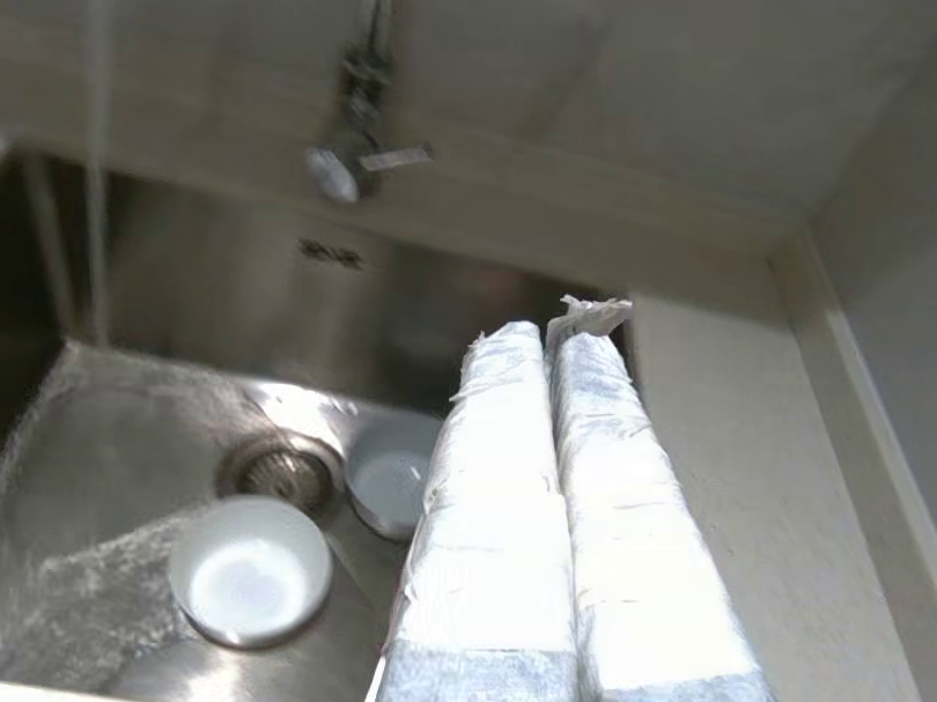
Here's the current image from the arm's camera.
### Could you tell me the width of the white bowl at (249, 556)? No need to be exact. Don't use digits.
Five inches

